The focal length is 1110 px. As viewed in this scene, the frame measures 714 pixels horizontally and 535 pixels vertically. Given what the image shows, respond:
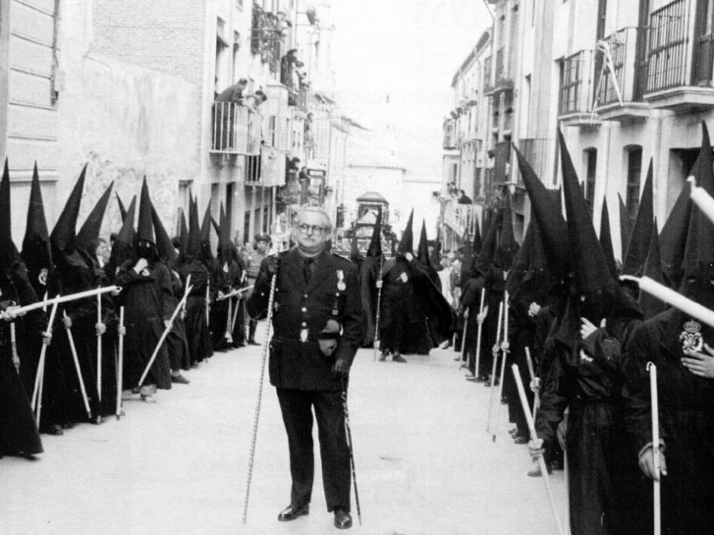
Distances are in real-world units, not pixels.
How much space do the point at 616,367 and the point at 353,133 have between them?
244 feet

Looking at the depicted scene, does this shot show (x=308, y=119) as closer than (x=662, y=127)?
No

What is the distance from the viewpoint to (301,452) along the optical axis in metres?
7.49

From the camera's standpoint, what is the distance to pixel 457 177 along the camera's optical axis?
187 ft

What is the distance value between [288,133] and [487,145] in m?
8.54

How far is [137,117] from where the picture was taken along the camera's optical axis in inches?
804

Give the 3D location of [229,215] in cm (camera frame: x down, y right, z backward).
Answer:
(-149, -365, -3161)

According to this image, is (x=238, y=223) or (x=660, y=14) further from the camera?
(x=238, y=223)

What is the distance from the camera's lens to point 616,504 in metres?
6.58

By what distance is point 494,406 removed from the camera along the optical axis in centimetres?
1296

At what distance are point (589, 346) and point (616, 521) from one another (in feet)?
3.61

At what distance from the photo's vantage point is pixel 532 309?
1095 cm

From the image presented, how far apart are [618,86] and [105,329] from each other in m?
9.93

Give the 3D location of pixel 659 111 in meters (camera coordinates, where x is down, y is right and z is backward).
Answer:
(-2.26, 4.38, -15.98)

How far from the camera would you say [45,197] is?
14.8m

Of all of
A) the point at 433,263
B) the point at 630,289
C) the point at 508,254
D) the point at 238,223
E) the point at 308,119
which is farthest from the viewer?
the point at 308,119

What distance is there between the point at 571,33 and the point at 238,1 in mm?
11184

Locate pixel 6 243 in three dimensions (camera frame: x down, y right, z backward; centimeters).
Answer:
(-19, -276, -872)

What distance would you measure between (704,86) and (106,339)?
7679mm

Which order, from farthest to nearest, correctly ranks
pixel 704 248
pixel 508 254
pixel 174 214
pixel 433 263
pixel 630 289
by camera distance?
pixel 174 214 → pixel 433 263 → pixel 508 254 → pixel 630 289 → pixel 704 248

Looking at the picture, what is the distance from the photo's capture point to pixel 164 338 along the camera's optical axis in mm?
12419

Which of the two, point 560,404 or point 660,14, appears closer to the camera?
point 560,404

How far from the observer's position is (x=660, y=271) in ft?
21.2
